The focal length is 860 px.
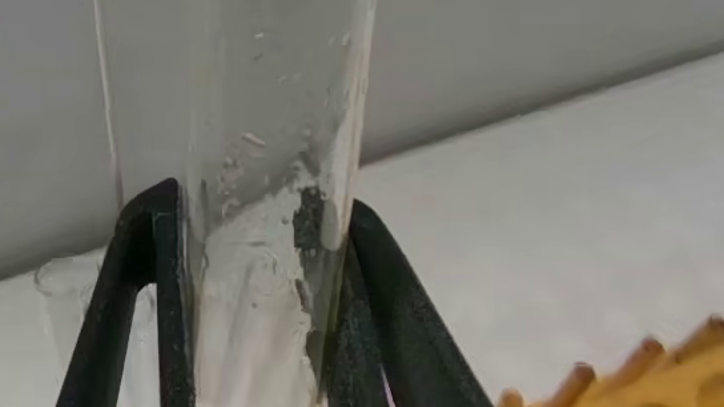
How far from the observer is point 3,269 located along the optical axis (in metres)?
0.398

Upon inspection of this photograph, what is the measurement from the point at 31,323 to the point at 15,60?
0.133 meters

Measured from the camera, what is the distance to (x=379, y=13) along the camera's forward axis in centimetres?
40.0

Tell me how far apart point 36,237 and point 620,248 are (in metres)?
0.289

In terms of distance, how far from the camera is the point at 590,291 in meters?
0.442

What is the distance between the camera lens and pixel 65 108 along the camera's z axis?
1.134 feet

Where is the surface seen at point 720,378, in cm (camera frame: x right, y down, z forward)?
(11.8, 6.0, 31.9)

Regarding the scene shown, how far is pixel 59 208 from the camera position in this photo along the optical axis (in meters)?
0.387

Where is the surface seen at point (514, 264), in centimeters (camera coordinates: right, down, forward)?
(7.2, 3.0, 44.6)

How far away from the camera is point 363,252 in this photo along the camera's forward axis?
4.60 inches

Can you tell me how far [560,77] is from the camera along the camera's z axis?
514 mm

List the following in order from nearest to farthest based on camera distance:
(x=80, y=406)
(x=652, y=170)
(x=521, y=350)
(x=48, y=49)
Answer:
(x=80, y=406) < (x=48, y=49) < (x=521, y=350) < (x=652, y=170)

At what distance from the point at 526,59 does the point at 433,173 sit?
7.7 cm

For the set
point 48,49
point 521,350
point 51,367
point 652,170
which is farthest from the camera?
point 652,170

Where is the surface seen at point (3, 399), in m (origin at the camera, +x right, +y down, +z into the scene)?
(-0.158, 0.087, 0.355)

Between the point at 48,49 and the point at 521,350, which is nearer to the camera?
the point at 48,49

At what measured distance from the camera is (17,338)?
37.5 cm

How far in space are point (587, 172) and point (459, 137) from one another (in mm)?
68

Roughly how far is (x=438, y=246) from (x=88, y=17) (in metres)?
0.212

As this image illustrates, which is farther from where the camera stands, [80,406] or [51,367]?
[51,367]

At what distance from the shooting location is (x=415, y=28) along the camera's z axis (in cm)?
42.1

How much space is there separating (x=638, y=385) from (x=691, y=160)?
0.231 m

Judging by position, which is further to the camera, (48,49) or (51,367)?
(51,367)
